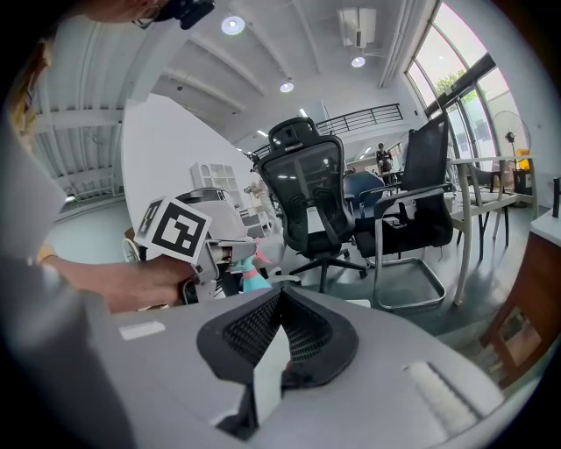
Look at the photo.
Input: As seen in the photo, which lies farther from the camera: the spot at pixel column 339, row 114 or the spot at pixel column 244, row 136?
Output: The spot at pixel column 244, row 136
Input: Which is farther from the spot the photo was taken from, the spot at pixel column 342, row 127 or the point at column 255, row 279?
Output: The spot at pixel column 342, row 127
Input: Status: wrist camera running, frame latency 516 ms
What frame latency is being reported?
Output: 516 ms
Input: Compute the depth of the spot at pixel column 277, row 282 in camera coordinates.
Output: 1.03 m
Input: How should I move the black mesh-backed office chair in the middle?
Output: Hold it by the backrest and roll it slowly on its base, keeping clear of the chair beside it.
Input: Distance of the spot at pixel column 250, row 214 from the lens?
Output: 2.64 m
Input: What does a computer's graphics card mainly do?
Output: It processes and renders the images that are shown on the screen.
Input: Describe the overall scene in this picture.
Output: This is a wide fisheye view of a bright indoor workspace with a high white ceiling, large windows and an upper railing. Office chairs stand beyond a pale surface in the foreground, with tables to the right. On the left, an arm is next to a device carrying a black and white square marker.
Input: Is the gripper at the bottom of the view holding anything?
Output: Nothing that can be clearly seen
